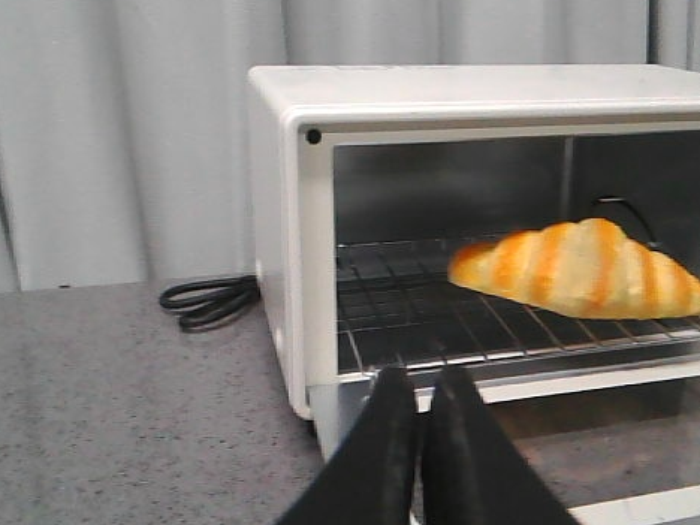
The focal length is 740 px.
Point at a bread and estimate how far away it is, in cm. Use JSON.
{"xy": [581, 269], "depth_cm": 42.7}
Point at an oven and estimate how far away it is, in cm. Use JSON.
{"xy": [664, 428], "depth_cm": 46.7}
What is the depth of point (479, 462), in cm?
8.3
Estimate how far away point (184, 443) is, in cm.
44.1
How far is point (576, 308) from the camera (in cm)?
42.9
